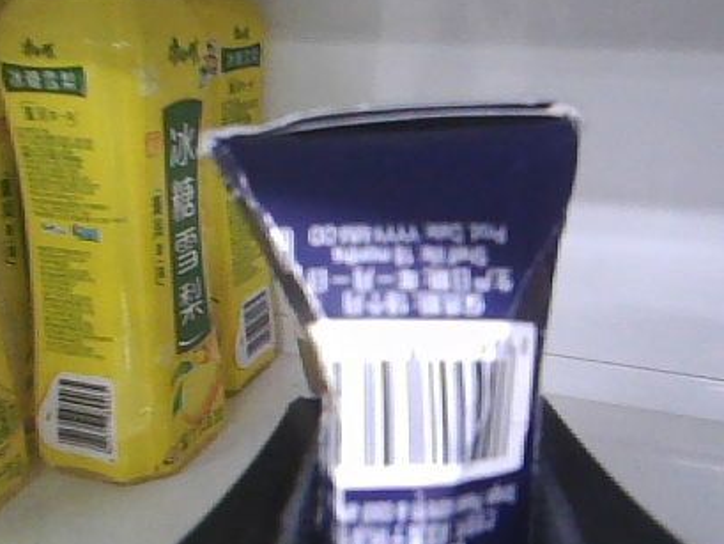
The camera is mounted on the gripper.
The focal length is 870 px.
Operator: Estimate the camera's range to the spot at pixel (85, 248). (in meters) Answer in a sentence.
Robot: The spot at pixel (85, 248) appears at a camera distance of 0.302 m.
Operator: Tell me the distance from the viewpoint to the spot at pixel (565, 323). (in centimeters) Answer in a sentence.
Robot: The distance from the camera to the spot at pixel (565, 323) is 38.0 cm.
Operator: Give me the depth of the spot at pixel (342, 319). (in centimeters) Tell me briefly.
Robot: The spot at pixel (342, 319) sits 8.6 cm from the camera.
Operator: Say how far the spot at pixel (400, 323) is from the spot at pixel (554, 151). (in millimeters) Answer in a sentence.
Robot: Measured point to point, the spot at pixel (400, 323) and the spot at pixel (554, 151) are 24 mm apart.
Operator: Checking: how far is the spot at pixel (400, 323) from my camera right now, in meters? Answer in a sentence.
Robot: Seen from the camera, the spot at pixel (400, 323) lies at a depth of 0.086 m.
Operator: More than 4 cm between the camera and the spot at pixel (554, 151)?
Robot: Yes.
